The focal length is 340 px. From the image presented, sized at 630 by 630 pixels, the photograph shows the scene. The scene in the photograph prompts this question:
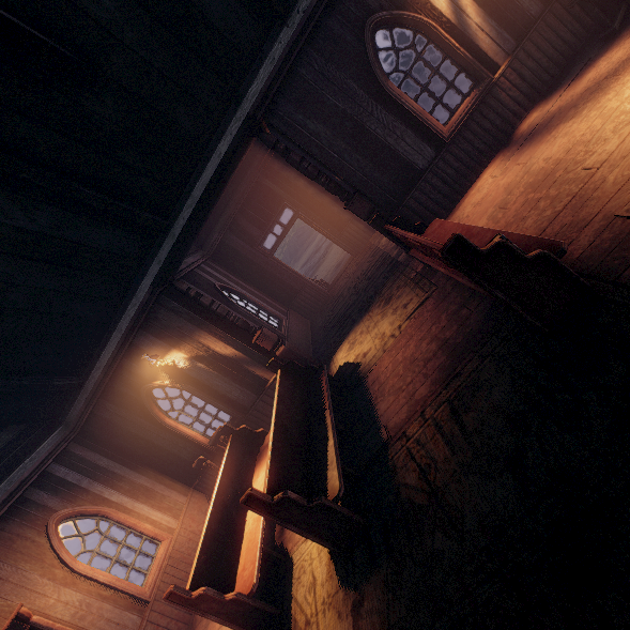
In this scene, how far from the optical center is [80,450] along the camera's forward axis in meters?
7.45

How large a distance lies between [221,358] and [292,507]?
13.9 feet

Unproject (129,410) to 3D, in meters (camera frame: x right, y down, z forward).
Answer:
(-4.15, 2.13, 7.62)

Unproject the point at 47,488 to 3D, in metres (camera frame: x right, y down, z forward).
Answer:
(-5.12, 3.31, 6.49)

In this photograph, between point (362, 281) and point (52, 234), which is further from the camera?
point (362, 281)

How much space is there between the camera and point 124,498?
23.7ft

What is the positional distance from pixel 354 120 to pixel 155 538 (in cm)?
886

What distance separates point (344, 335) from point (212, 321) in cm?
286

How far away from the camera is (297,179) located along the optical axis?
9.87m

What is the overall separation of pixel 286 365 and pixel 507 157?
5.15 metres

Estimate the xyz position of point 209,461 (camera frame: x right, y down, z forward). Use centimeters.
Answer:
(-236, 325, 763)

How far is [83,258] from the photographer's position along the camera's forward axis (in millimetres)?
5832

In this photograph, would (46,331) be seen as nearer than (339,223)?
Yes

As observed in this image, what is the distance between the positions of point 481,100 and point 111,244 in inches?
272

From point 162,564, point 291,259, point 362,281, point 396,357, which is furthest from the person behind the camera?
point 291,259

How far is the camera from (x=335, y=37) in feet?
17.9

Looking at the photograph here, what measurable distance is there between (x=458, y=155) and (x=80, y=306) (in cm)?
748

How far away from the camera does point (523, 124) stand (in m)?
5.86

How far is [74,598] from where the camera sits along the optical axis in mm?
5505

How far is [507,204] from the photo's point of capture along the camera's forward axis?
4895 mm

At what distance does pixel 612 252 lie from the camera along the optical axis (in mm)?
3030

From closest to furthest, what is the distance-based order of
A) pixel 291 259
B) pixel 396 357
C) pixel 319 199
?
1. pixel 396 357
2. pixel 319 199
3. pixel 291 259

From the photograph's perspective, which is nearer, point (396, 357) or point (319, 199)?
point (396, 357)
